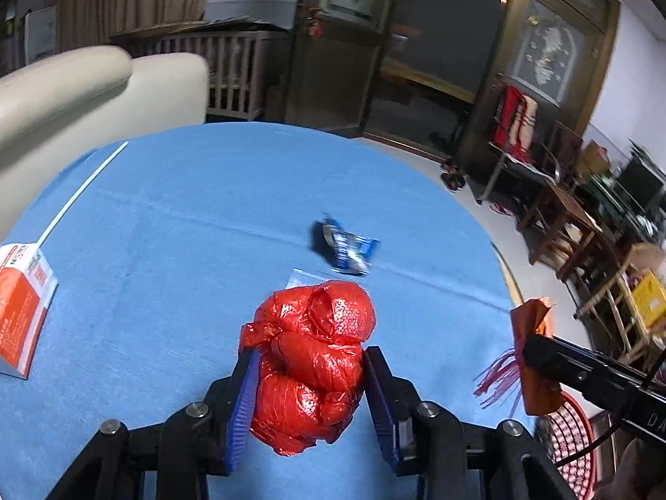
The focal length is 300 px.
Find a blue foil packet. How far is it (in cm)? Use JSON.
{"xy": [352, 251], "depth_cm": 37.8}
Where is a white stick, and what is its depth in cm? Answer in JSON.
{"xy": [117, 151], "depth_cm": 52.5}
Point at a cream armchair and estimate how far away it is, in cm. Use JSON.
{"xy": [112, 86], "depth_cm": 47.0}
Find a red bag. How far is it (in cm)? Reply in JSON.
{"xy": [307, 334], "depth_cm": 11.6}
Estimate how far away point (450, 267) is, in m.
0.429
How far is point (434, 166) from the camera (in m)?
2.388
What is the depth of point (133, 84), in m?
0.546
